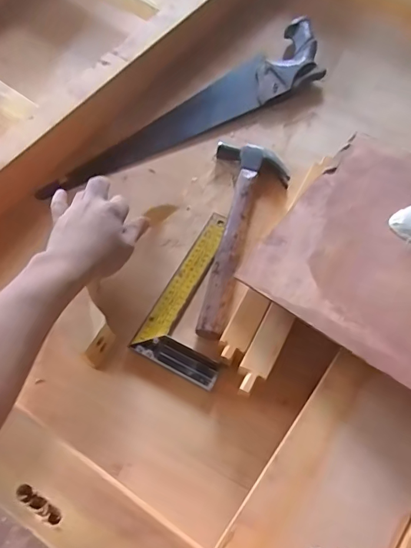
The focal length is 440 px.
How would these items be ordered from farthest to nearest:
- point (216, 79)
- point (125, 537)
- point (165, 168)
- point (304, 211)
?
point (216, 79) > point (165, 168) > point (304, 211) > point (125, 537)

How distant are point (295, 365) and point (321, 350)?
0.127ft

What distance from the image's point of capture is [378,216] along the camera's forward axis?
0.61 metres

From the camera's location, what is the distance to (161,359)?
589mm

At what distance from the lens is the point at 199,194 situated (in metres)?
0.70

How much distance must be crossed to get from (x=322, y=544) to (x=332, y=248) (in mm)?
343

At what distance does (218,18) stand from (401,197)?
18.55 inches

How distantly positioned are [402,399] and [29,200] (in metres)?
0.60

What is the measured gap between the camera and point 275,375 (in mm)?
568

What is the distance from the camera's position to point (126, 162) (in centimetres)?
71.1

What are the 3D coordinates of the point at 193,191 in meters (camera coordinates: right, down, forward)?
(-0.019, -0.133, 0.708)

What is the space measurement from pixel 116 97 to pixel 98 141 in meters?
0.08

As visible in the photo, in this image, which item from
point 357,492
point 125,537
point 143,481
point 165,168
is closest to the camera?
point 125,537

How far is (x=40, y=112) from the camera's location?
2.208ft

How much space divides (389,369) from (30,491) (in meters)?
0.39

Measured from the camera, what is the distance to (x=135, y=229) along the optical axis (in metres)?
0.54

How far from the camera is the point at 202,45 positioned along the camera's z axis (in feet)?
2.56

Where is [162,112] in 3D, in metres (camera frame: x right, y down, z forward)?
(-0.074, -0.279, 0.760)

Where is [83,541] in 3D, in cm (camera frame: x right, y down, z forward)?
(-11.2, 24.4, 40.1)

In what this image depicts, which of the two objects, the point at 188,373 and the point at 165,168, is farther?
the point at 165,168

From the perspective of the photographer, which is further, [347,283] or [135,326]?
[135,326]

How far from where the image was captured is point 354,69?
812mm

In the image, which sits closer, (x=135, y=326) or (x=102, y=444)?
(x=102, y=444)
